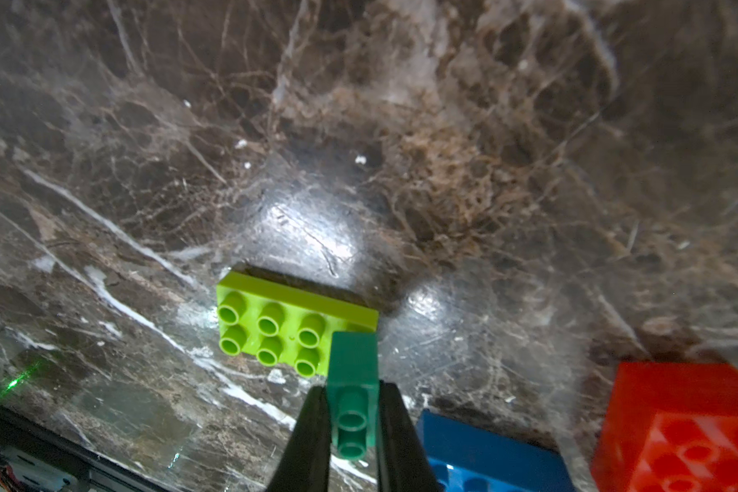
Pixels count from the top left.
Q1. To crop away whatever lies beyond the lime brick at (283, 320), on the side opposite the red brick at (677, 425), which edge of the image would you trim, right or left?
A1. left

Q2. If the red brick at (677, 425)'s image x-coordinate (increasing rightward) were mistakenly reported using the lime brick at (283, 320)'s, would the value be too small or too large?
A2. too small

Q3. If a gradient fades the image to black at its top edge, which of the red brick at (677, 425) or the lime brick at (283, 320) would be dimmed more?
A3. the lime brick

